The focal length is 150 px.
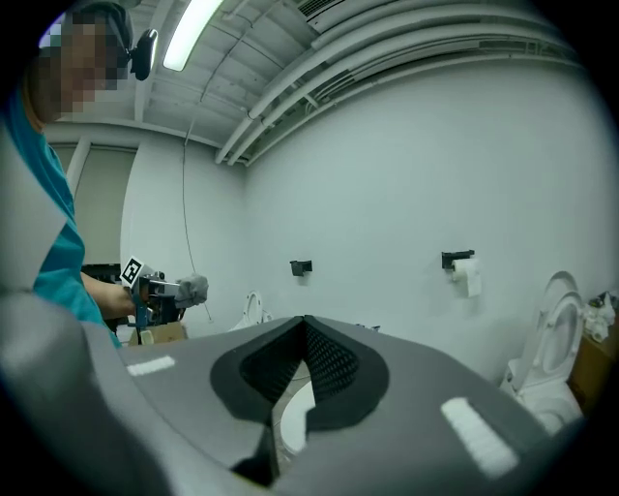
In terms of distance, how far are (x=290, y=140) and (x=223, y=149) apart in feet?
2.747

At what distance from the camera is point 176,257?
4.225ft

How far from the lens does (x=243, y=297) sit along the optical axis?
72.73 inches

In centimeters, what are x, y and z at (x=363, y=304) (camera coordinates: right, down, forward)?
(39.7, 43.5, 99.3)

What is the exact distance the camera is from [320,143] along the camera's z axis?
1.196 meters

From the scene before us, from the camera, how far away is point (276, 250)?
1.559m

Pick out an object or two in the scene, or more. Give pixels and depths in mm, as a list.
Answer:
- cloth (194,288): 249 mm

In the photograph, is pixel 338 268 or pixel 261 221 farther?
pixel 261 221

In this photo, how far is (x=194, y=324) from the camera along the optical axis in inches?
52.64

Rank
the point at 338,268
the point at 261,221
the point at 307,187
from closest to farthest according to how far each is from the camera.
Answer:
the point at 338,268, the point at 307,187, the point at 261,221

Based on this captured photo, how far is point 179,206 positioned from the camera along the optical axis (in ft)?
4.352

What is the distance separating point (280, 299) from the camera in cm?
153.5

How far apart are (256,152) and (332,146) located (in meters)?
1.169

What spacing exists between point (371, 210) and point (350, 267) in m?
0.440

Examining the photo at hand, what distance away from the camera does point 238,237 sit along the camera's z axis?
1.886 metres

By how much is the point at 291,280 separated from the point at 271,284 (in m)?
0.347

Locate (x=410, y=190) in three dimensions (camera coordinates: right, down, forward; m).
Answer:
(0.646, -0.350, 0.789)

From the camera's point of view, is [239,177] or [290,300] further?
[239,177]
